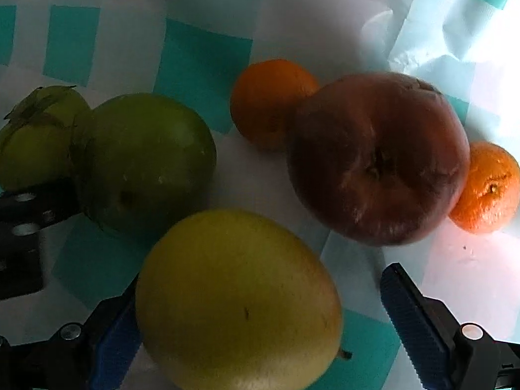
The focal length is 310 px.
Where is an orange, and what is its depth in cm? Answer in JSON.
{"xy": [268, 91], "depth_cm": 11.4}
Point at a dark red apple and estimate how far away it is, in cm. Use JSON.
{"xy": [375, 147], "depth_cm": 8.0}
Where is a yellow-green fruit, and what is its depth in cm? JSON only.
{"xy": [238, 310], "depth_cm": 6.6}
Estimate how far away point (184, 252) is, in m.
0.074
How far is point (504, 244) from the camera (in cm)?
11.0
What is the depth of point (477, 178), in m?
0.099
